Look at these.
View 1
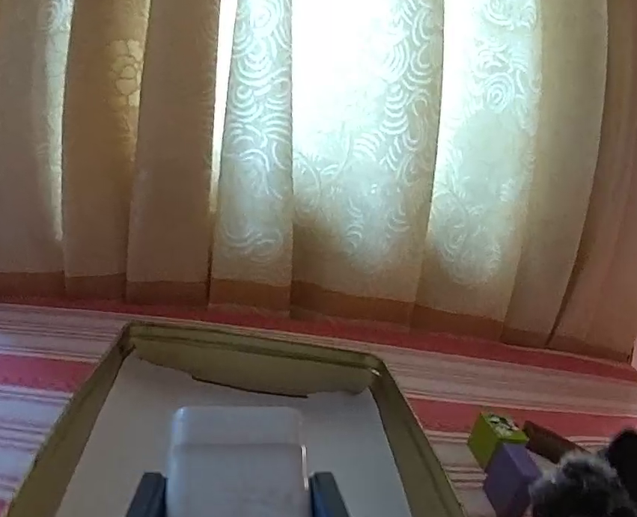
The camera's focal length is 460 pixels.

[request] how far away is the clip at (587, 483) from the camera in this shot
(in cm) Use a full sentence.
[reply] The estimated depth of the clip at (587, 483) from the camera is 10.6 cm.
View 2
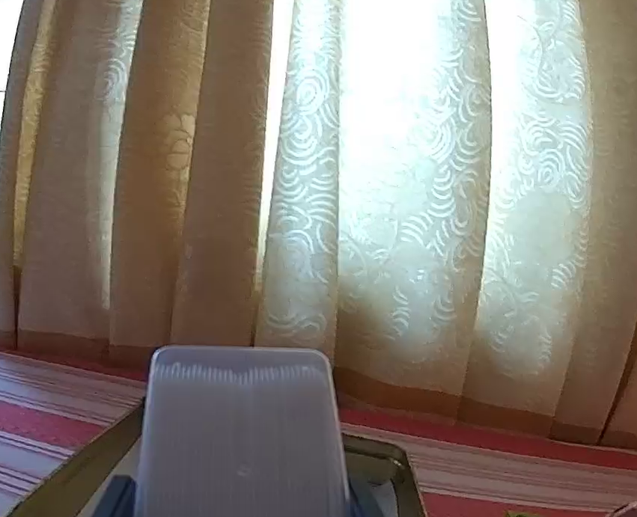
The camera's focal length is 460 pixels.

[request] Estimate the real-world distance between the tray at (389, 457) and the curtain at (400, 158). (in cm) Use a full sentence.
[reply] The distance of the tray at (389, 457) from the curtain at (400, 158) is about 32.0 cm.
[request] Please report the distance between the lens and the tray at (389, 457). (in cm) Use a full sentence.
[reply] The z-distance from the camera to the tray at (389, 457) is 30.1 cm.
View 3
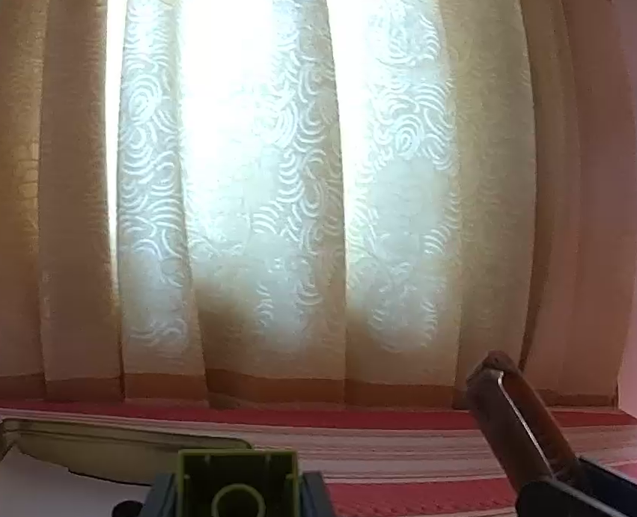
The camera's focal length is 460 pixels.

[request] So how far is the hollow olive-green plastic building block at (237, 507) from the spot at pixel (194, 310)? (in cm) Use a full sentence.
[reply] The real-world distance between the hollow olive-green plastic building block at (237, 507) and the spot at pixel (194, 310) is approximately 38.0 cm.
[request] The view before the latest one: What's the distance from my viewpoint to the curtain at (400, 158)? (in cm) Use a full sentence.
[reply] In camera coordinates, the curtain at (400, 158) has a depth of 49.6 cm.
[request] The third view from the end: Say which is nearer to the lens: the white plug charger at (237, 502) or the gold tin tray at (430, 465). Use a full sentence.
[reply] Between the white plug charger at (237, 502) and the gold tin tray at (430, 465), the one more in the foreground is the white plug charger.
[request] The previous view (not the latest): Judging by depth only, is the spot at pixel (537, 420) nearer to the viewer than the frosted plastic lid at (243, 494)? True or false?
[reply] False
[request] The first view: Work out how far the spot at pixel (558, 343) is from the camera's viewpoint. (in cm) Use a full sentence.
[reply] By my estimate, the spot at pixel (558, 343) is 65.3 cm from the camera.
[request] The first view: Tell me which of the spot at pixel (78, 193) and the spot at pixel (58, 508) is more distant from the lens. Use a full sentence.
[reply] Ranking the spot at pixel (78, 193) and the spot at pixel (58, 508) by depth, the farther comes out as the spot at pixel (78, 193).
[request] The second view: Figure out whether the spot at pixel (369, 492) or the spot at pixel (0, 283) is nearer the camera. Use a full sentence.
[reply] Of the spot at pixel (0, 283) and the spot at pixel (369, 492), the lower depth value goes to the spot at pixel (369, 492).
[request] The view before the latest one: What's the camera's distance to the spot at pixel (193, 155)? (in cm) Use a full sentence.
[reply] Measured from the camera, the spot at pixel (193, 155) is 44.8 cm away.
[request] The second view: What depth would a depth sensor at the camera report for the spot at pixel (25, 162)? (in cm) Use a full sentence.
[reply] The distance from the camera to the spot at pixel (25, 162) is 45.2 cm.
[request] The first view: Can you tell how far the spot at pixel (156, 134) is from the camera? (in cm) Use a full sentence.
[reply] The distance between the lens and the spot at pixel (156, 134) is 42.7 cm.
